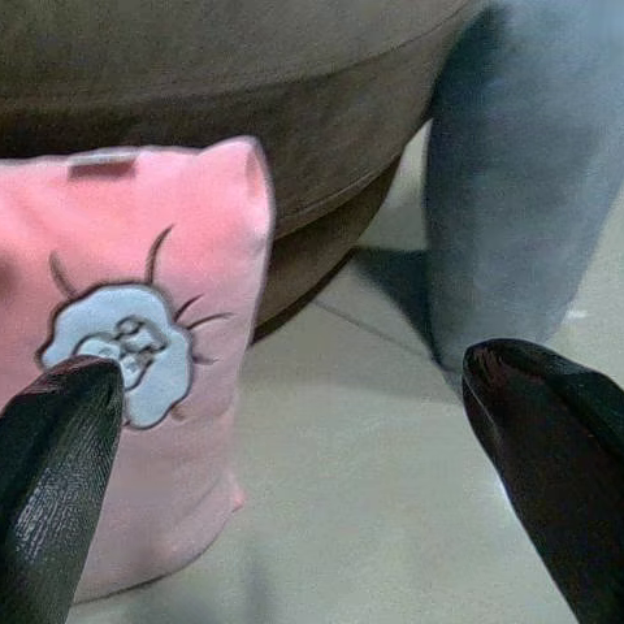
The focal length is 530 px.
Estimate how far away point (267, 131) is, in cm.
31.5
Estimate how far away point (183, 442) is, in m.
0.30
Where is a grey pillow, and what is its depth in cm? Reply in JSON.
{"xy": [536, 169], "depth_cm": 40.8}
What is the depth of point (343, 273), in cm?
67.3
